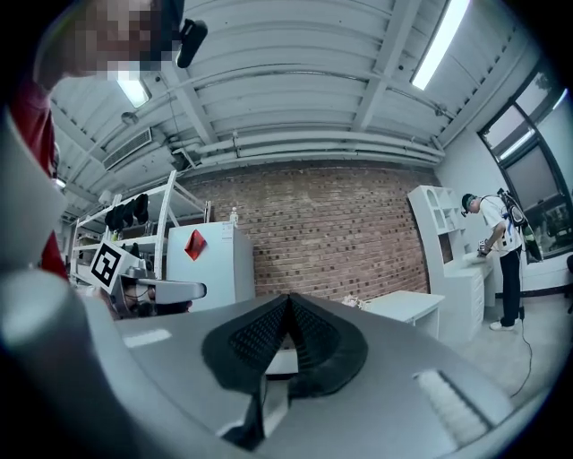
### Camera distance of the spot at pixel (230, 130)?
~149 centimetres

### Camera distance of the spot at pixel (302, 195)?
~155 centimetres

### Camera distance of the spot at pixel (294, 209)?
~150 centimetres

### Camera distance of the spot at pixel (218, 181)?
~164 centimetres

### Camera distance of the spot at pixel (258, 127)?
~151 centimetres

